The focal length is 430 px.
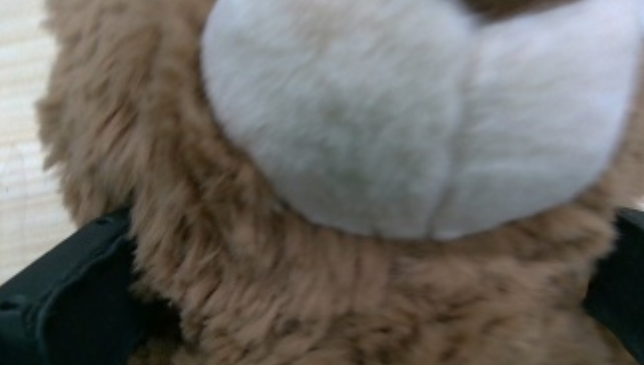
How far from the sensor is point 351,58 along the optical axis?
0.225 feet

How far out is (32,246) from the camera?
0.16 metres

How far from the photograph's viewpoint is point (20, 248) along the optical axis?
16.4 centimetres

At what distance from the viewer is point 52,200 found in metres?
0.17
